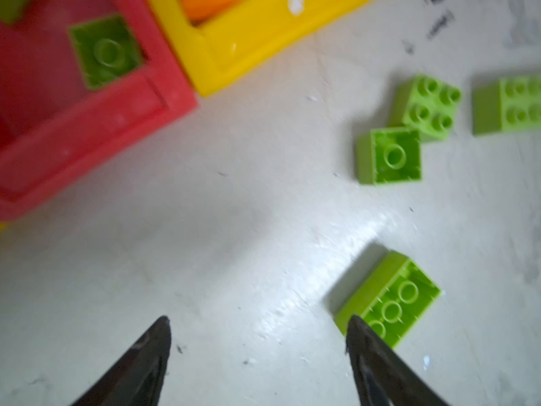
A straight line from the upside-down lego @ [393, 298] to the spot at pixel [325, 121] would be 5 in long.
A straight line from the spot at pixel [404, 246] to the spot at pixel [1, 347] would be 11 in long.
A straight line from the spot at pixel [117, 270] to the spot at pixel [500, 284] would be 11 in long.
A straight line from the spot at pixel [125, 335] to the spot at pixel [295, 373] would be 5 in long.
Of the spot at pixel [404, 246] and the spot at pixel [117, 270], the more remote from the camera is the spot at pixel [404, 246].
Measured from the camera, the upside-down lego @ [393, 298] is 6 in away.
